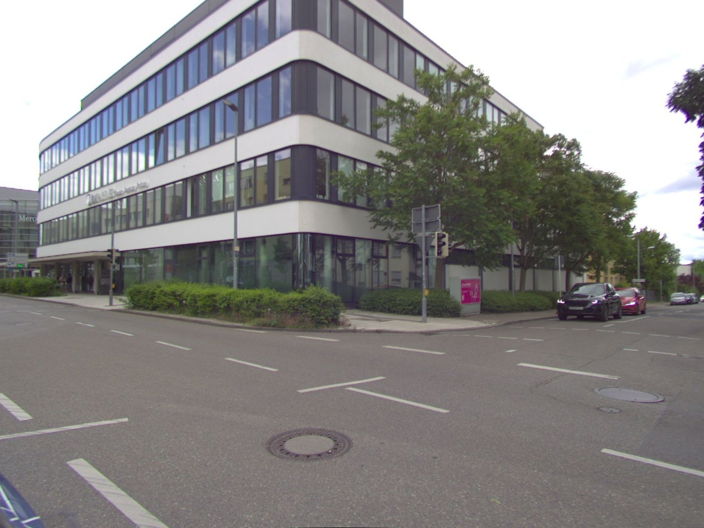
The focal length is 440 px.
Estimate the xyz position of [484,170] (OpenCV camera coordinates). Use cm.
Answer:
(573, -391, 1909)

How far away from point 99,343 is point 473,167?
16.2m

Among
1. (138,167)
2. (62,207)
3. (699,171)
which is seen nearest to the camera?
(699,171)

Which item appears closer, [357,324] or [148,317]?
[357,324]

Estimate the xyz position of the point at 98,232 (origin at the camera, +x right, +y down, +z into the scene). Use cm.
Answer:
(-2000, -241, 3428)

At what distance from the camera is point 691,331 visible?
47.6ft

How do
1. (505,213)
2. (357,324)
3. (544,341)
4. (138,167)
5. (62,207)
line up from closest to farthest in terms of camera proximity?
(544,341), (357,324), (505,213), (138,167), (62,207)

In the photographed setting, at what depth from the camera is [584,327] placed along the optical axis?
49.4 feet

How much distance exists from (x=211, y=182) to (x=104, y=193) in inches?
591

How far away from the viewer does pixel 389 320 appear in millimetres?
16355

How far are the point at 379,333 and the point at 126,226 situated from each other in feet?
81.7

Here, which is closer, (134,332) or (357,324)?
(134,332)

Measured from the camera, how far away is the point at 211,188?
23.5 metres

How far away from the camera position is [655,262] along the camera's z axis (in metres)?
57.1

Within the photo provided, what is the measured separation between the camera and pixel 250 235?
20.9 m

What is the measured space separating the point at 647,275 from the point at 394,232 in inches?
1942

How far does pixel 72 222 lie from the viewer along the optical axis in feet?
127

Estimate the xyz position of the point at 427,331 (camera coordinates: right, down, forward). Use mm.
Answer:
(2374, 2094, 13995)

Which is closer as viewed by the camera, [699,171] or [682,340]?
[682,340]

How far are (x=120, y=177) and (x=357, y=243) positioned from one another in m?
21.3

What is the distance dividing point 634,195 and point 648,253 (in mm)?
18388

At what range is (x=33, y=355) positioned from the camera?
7.97 metres

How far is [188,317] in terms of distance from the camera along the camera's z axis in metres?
17.0
